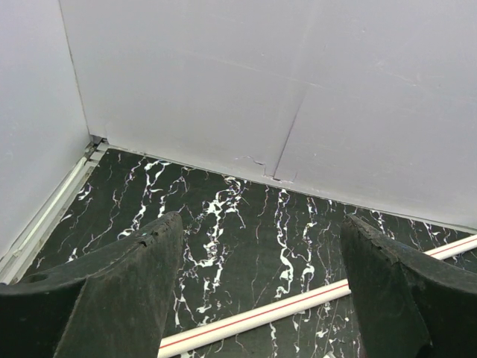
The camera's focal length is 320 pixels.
In this image, how far are the gripper's fingertips from the pipe at (179, 343) in inches? Leave out the unit.
14.2
